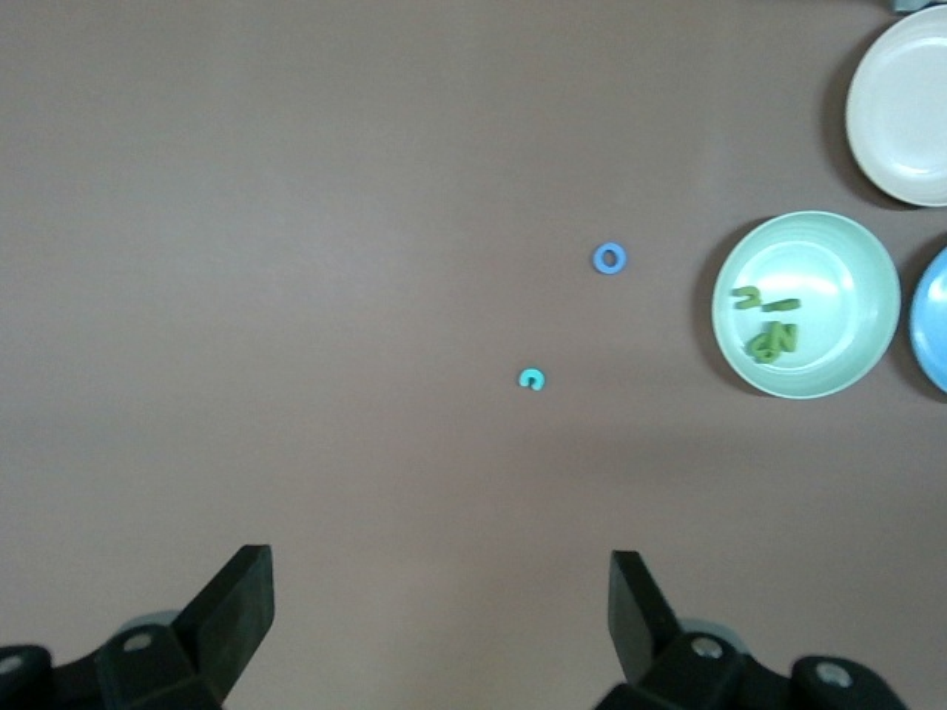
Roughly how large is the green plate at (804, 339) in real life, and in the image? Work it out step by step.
Actual span: about 19.6 cm
Edge pixels: (712, 305), (898, 305)
Apparent span = 898 - 712 = 186 px
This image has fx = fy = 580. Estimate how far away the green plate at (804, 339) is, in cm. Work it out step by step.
Distance from the camera = focal length * actual span / apparent span = 580 * 19.6 / 186 = 61.1 cm
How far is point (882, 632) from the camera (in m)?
0.67
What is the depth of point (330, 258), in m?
0.62
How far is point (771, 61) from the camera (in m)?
0.60
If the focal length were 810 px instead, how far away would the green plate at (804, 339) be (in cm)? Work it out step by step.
Distance from the camera = focal length * actual span / apparent span = 810 * 19.6 / 186 = 85.4 cm
